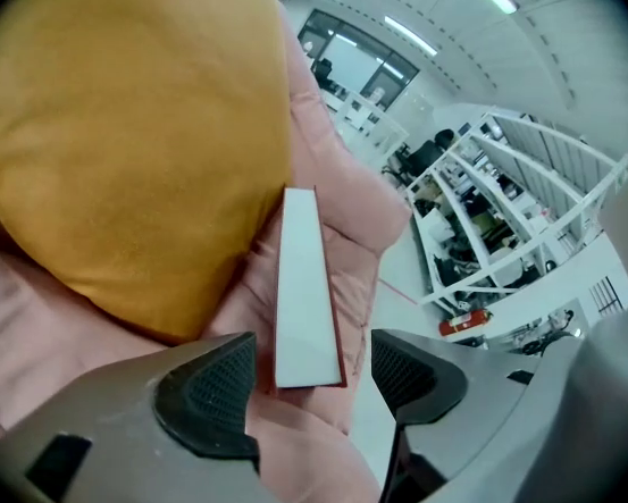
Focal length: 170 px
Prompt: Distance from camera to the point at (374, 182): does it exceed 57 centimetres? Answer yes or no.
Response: No

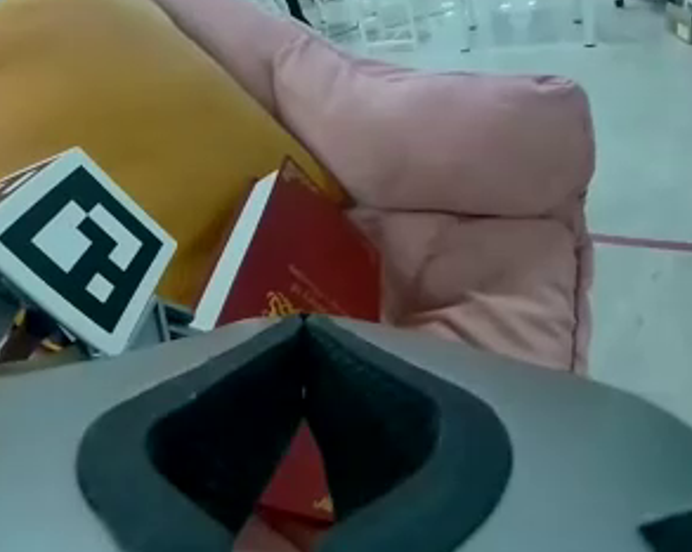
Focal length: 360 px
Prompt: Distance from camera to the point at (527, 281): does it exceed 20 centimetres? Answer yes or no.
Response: Yes

